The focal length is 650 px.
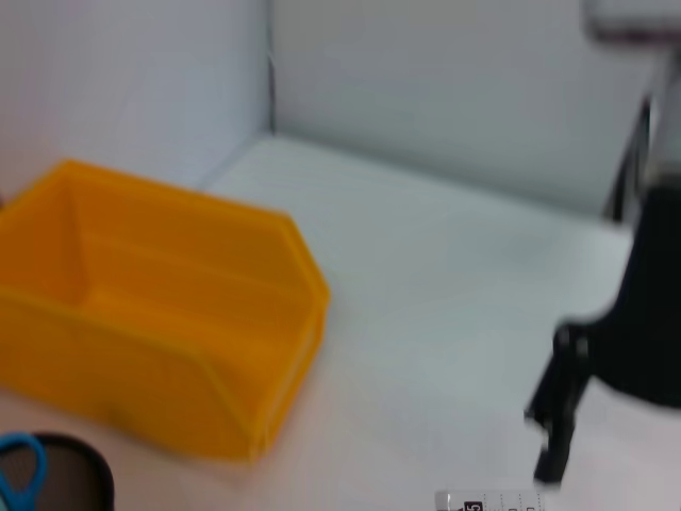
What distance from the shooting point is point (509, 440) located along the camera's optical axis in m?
0.472

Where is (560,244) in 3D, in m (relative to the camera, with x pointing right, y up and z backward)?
(0.227, 0.014, -0.652)

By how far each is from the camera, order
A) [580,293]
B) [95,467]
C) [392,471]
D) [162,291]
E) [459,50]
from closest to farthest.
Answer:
[95,467]
[392,471]
[162,291]
[580,293]
[459,50]

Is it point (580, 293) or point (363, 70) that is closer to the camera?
point (580, 293)

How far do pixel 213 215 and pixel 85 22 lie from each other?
16.8 centimetres

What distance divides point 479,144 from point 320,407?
376 millimetres

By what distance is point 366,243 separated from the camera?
0.634 m

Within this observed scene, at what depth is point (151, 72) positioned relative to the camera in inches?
21.98

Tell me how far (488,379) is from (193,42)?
1.307ft

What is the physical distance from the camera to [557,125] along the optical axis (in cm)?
67.4

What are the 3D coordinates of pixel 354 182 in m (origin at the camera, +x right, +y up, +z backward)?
(0.024, 0.083, -0.712)

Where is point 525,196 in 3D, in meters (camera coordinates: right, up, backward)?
(0.214, 0.069, -0.728)

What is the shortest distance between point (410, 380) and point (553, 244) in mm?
242

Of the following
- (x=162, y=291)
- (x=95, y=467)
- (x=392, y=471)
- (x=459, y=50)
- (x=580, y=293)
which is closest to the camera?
(x=95, y=467)

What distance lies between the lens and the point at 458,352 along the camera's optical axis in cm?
53.2

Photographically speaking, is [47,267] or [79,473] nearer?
[79,473]

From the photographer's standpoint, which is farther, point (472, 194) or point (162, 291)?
point (472, 194)

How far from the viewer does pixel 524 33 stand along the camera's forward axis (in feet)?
2.092

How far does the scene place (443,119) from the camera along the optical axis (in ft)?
2.362

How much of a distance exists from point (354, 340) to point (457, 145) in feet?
0.988

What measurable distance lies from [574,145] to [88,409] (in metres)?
0.525

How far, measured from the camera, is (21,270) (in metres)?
0.456

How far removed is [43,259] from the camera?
0.474 meters
